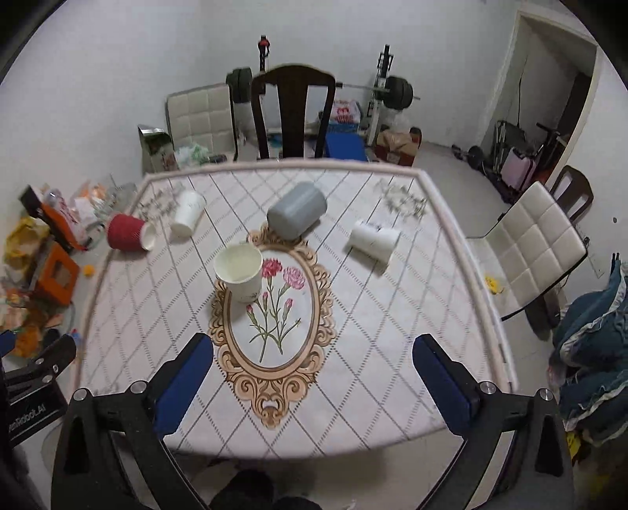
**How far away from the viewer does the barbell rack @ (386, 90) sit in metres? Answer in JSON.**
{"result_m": 1.571}

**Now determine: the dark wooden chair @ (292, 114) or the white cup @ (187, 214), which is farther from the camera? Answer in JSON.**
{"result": "dark wooden chair"}

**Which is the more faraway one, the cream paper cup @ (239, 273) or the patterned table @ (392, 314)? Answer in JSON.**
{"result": "patterned table"}

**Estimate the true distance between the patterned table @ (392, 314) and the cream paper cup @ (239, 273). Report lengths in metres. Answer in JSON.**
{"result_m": 0.271}

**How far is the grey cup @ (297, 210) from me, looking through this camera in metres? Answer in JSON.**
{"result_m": 0.443}

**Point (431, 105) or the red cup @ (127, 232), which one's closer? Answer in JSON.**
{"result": "red cup @ (127, 232)"}

